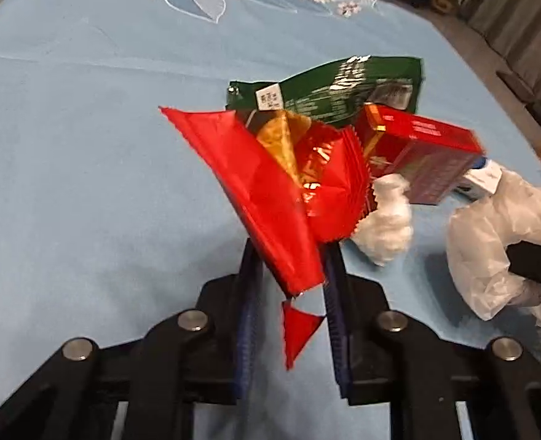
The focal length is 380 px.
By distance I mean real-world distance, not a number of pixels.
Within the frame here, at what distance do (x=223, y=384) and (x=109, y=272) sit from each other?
0.349 feet

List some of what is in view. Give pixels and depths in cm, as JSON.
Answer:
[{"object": "white plastic bag", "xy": [498, 245], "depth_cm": 16.0}, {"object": "red carton", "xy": [420, 148], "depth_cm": 19.7}, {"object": "green packet", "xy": [337, 87], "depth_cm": 20.8}, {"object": "red snack wrapper", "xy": [272, 185], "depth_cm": 8.4}, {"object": "small white wad", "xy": [386, 219], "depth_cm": 18.2}]

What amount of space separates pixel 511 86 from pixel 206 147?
2.247 metres

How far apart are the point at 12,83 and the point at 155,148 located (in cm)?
11.0

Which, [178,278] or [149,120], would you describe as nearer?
[178,278]

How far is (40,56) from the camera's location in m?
0.208

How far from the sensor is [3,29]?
20.8 centimetres

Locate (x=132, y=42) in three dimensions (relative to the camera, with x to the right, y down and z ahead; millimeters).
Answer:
(-106, -128, 246)

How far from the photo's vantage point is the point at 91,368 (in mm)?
68

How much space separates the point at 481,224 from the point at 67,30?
0.993 ft

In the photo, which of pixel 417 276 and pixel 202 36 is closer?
pixel 417 276

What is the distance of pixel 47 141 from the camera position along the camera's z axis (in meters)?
0.178

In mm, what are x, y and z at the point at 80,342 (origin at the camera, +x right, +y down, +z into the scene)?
(-42, 29, 73)

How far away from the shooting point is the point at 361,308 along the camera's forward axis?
8.6 centimetres

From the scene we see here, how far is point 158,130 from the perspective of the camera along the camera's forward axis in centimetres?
20.8

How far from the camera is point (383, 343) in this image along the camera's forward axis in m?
0.076

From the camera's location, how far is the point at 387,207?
0.596 feet

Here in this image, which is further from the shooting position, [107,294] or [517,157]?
[517,157]
